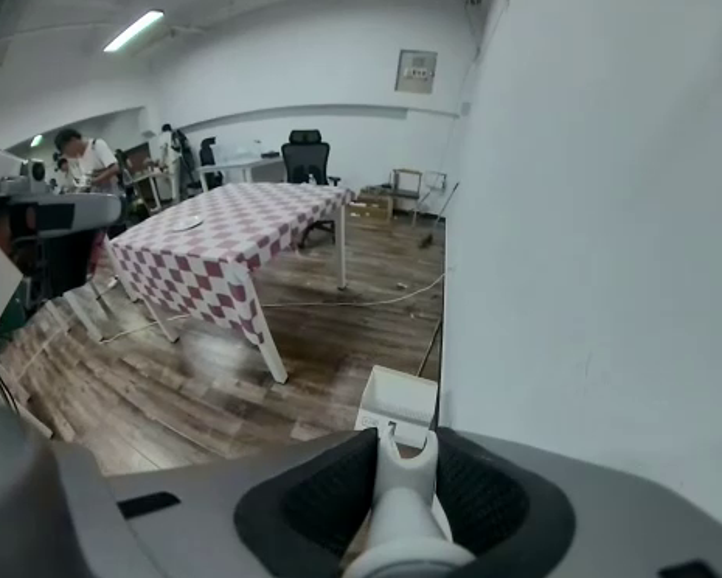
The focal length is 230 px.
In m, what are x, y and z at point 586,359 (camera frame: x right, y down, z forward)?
(0.269, 0.081, 0.194)

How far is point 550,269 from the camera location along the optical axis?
0.327 metres

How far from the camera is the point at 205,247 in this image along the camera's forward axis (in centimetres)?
80.7

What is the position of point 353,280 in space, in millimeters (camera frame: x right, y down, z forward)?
(-66, -71, 1965)

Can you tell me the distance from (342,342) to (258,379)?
1.713ft

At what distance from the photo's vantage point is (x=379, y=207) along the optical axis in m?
3.233

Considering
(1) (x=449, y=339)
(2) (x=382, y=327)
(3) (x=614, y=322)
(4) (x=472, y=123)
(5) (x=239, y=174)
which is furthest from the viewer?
(5) (x=239, y=174)

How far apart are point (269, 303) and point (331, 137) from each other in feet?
8.789

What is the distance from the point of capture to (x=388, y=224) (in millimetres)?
3062

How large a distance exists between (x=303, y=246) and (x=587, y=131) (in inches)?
95.74

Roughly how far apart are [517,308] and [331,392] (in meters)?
0.996

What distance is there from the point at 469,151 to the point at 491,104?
0.670m

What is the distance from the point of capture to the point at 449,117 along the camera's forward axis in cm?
253.2

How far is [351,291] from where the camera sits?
1843 mm

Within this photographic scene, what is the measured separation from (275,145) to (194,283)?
135.88 inches

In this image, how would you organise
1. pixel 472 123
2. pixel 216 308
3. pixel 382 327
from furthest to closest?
pixel 472 123, pixel 382 327, pixel 216 308

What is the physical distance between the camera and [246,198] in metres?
1.325

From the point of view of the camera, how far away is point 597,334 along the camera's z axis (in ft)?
0.607

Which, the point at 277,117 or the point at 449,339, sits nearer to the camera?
the point at 449,339

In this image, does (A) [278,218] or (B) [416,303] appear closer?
(A) [278,218]

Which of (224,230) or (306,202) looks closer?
(224,230)

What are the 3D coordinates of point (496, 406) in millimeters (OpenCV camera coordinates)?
(290, 257, 416)

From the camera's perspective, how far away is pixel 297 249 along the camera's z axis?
7.953 feet
